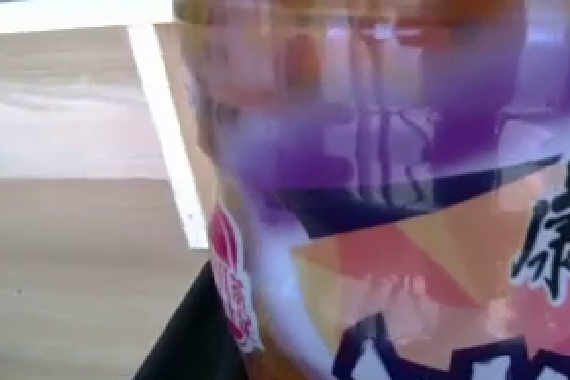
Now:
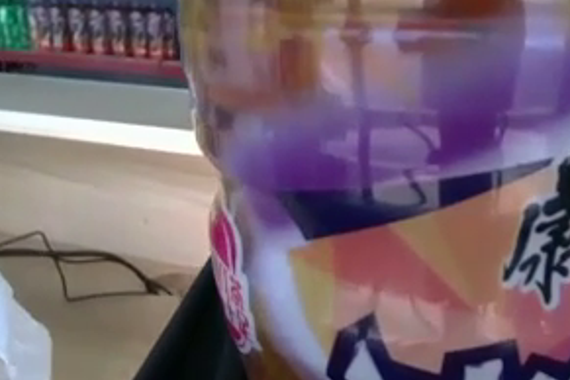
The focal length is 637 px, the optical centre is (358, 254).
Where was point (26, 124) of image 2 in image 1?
out of view
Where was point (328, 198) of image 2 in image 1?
on the gripper
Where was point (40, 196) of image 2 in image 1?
out of view
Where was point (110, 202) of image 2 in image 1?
out of view
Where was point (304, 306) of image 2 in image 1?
moved
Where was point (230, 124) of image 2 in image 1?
on the gripper
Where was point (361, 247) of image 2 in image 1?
moved
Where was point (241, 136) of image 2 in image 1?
on the gripper
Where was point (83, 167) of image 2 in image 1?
out of view
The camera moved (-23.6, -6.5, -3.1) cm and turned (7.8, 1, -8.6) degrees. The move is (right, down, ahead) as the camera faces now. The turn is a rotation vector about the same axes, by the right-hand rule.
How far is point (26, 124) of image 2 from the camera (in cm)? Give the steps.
In image 1: out of view, so can't triangulate
Depth ≈ 52.7 cm
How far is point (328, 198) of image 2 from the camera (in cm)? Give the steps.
In image 1: it moves with the camera, so can't triangulate
Depth ≈ 6.5 cm
